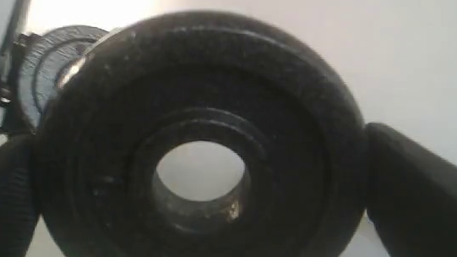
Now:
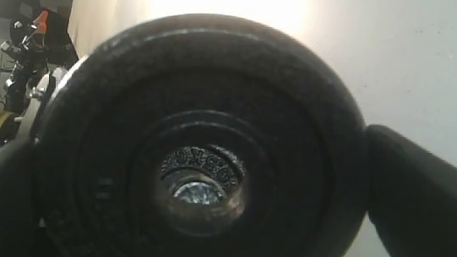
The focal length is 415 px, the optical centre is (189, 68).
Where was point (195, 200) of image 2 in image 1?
moved
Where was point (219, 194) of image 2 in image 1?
moved
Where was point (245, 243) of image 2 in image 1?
on the gripper
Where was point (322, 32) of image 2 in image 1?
out of view
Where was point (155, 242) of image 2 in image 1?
on the gripper
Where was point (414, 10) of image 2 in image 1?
out of view
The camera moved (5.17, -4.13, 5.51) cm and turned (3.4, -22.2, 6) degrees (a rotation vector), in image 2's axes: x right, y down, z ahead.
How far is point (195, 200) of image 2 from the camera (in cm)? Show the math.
Match in image 1: it moved, so can't triangulate
Estimated depth ≈ 9.5 cm
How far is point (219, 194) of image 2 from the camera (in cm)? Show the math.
Match in image 1: it moved, so can't triangulate
Estimated depth ≈ 9.4 cm
